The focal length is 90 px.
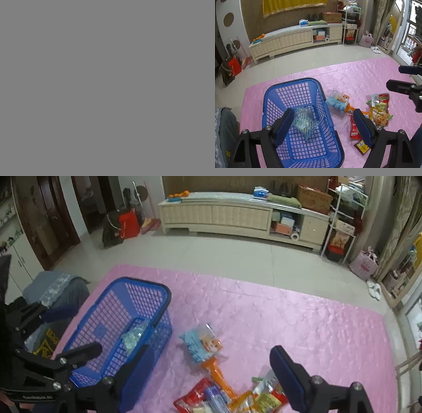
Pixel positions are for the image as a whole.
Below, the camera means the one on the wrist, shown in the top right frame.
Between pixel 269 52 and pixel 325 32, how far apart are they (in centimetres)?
104.3

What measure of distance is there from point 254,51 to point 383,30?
2.67 metres

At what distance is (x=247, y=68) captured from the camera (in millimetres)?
1319

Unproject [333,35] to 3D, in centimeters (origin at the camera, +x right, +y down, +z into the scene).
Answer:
(26.5, -87.2, 143.9)

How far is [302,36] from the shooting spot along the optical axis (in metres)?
1.26

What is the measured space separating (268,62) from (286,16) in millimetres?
862

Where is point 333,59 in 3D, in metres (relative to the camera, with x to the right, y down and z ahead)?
(0.208, -0.340, 1.221)

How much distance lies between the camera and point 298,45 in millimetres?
1370

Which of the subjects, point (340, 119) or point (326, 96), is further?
point (326, 96)

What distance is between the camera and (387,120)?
236 millimetres

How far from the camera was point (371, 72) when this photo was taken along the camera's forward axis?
17.36 inches

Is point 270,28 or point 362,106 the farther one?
point 270,28

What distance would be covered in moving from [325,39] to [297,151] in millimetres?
1610

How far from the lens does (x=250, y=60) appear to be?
1.45 m

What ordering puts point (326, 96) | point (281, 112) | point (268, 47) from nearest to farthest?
point (281, 112) < point (326, 96) < point (268, 47)

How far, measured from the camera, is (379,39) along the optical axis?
1.54 m

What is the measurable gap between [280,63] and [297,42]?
0.44 metres

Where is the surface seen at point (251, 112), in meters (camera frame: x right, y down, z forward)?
(-0.317, 0.133, 0.321)

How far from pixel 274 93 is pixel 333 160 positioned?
25.3 centimetres

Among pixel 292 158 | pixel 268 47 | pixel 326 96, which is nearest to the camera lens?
pixel 292 158

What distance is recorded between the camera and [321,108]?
261 mm

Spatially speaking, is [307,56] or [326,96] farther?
[307,56]

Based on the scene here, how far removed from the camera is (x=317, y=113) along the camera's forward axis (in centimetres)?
31.9
